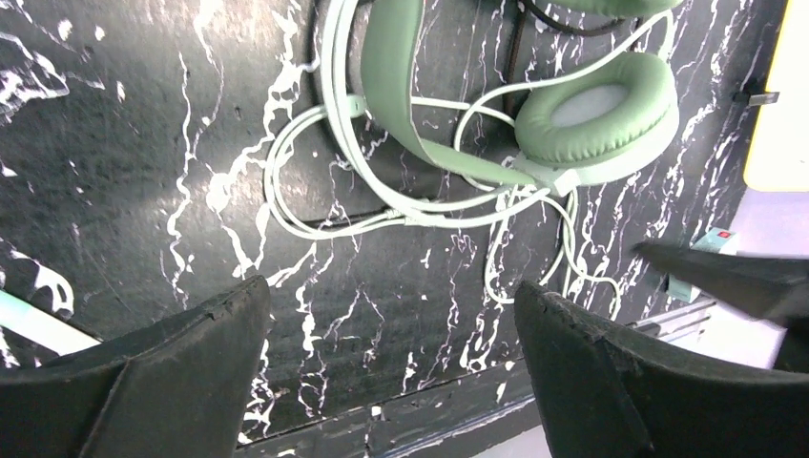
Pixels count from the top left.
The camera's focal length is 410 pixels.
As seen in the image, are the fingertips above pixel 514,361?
Yes

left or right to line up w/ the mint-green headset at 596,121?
Right

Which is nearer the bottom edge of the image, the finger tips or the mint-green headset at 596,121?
The finger tips

